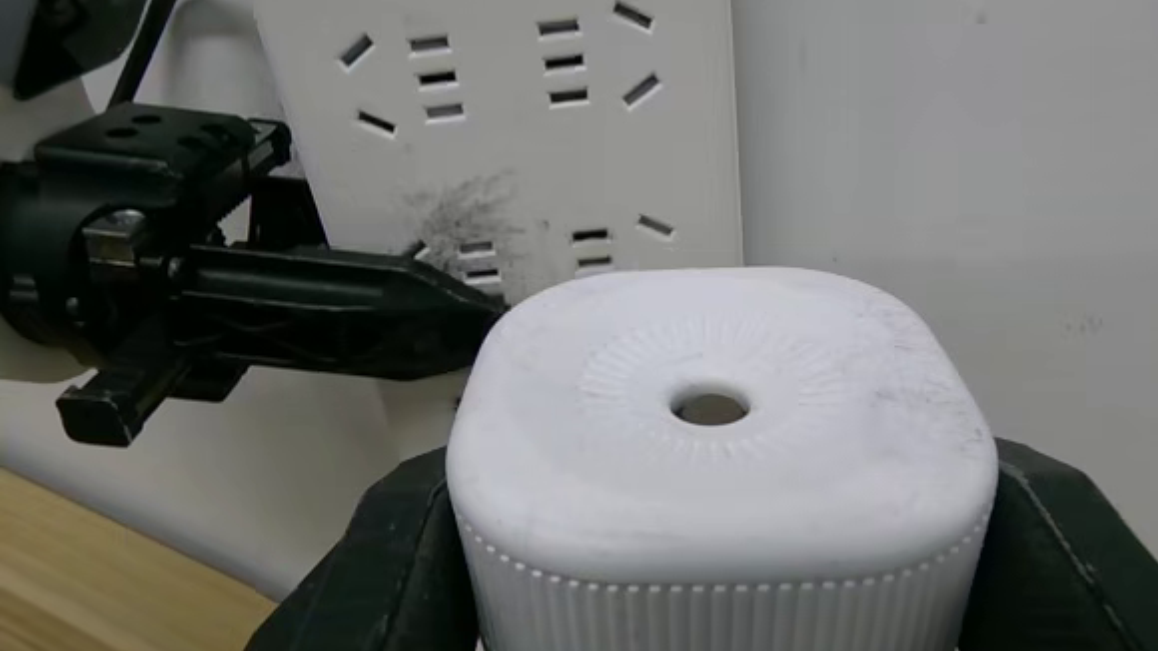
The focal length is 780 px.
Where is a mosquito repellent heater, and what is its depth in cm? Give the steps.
Pixel: (719, 478)
Endpoints: (464, 548), (985, 536)
Apparent size = √((985 - 464)² + (548 - 536)²) = 521 px
Actual size ≈ 4.9 cm
Depth = focal length · actual size / apparent size = 780 · 4.9 / 521 = 7.3 cm
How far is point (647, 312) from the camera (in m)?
0.100
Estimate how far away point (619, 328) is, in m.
0.097
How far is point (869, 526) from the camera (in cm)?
6.7
